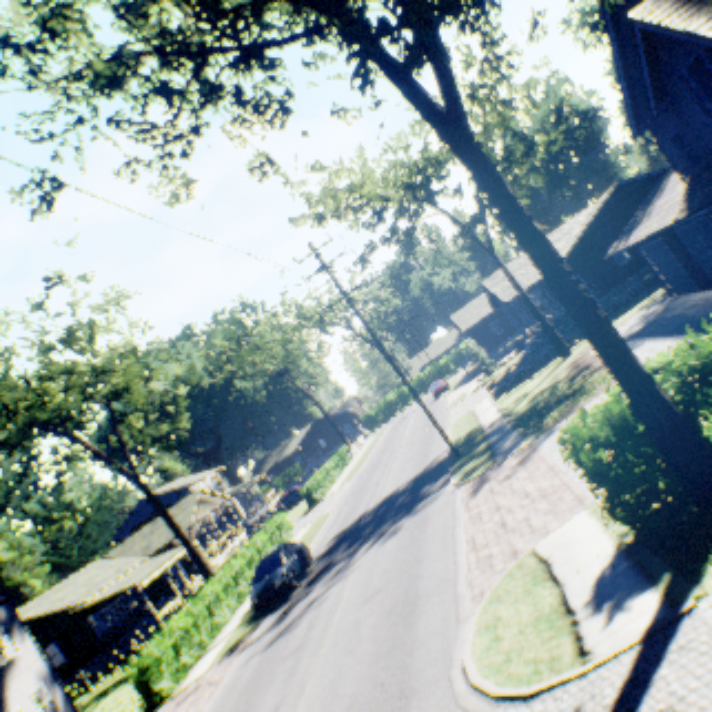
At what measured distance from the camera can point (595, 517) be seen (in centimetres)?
1427

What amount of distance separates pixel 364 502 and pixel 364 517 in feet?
17.2

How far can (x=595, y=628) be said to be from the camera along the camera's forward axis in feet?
34.1

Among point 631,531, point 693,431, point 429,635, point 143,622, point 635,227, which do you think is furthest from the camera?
point 143,622

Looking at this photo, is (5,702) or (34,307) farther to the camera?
(34,307)

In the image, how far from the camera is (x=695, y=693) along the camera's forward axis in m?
7.83

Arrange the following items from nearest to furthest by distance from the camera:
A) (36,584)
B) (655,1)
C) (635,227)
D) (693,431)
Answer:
1. (693,431)
2. (655,1)
3. (635,227)
4. (36,584)

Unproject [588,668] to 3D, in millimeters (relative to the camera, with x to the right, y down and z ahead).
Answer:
(3144, 4103, 9596)

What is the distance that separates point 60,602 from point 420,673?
45.2 m

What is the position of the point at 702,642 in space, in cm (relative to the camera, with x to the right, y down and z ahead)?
(420, 340, 855)

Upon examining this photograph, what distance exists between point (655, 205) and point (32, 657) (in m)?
36.8

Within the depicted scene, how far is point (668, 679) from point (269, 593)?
75.1ft

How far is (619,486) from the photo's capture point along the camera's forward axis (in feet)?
38.6

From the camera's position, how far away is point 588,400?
25.3 metres

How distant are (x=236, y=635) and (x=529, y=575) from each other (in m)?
18.5

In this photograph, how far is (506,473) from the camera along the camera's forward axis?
914 inches

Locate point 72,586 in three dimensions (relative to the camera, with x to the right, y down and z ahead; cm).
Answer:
(-2081, 1688, 5668)

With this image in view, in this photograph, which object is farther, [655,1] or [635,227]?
[635,227]

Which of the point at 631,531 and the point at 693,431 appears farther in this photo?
the point at 631,531

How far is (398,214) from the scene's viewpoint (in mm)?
41322

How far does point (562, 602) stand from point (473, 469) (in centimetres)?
1569

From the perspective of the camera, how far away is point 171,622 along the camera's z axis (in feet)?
98.4

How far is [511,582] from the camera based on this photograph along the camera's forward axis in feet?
46.9
